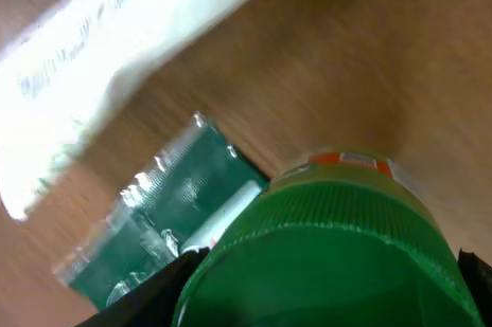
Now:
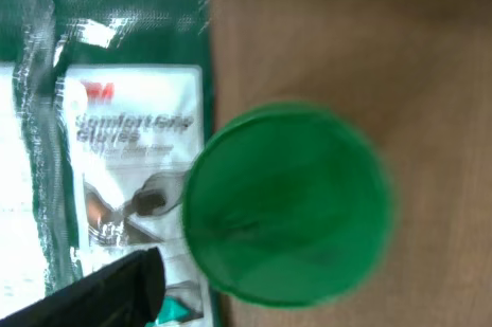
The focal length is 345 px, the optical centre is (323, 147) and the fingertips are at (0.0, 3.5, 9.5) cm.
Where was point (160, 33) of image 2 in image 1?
[211, 180]
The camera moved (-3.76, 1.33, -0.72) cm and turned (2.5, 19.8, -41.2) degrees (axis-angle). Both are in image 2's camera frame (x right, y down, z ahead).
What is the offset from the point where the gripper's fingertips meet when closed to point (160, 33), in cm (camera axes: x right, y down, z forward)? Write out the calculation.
Same point in image 1: (211, 180)
Lens distortion: small
Without the rotation = (211, 180) rotated by (-2.5, -19.8, 41.2) degrees = (69, 56)
Disparity in x = 69 - 160 = -91 px
Pixels from centre = 69 - 323 = -254 px
Depth = (focal length * move right - pixels from centre * move ahead) / disparity = (345 * (-3.76) - (-254) * (-0.72)) / (-91) = (-1297.2 - 182.88) / (-91) = -1480.08 / (-91) = 16.3 cm
Right of the camera = (x - centre x) * depth / focal length = (160 - 323) * 16.3 / 345 = -7.7 cm
Down from the camera = (y - centre y) * depth / focal length = (33 - 147) * 16.3 / 345 = -5.4 cm
Offset = (right, down, depth) - fingertips = (-7.7, -5.4, 16.3) - (0.0, 3.5, 9.5) = (-7.7, -8.9, 6.8) cm
Is that point where the fingertips would close? no
